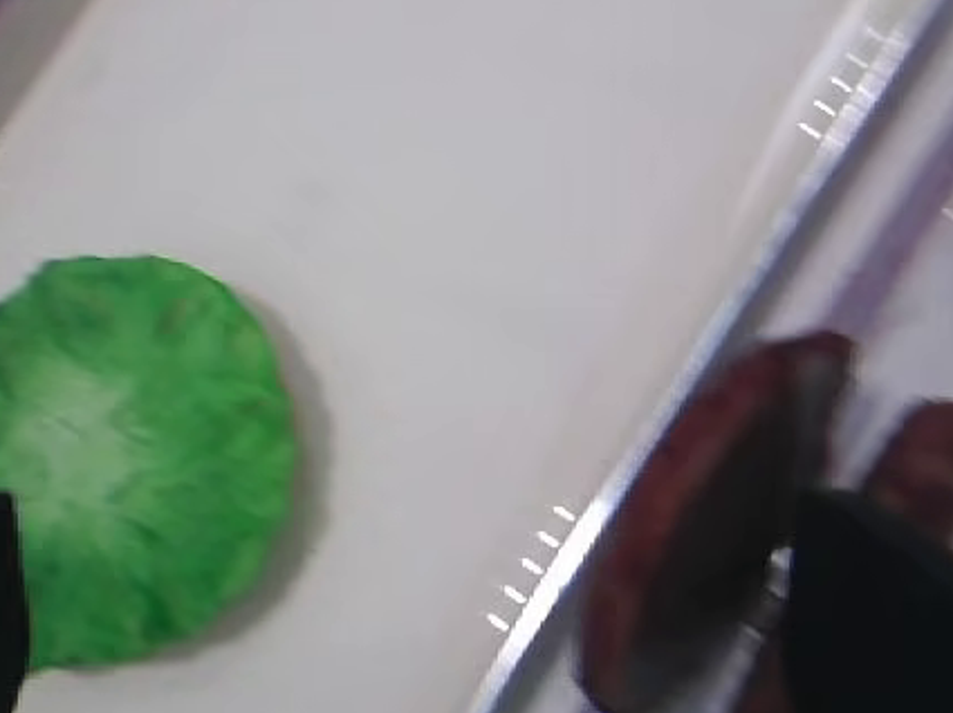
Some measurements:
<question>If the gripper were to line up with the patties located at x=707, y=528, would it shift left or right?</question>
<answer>Right.</answer>
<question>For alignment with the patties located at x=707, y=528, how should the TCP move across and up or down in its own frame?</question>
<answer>Right 58 mm, down 43 mm.</answer>
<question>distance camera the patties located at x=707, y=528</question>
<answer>209 mm.</answer>
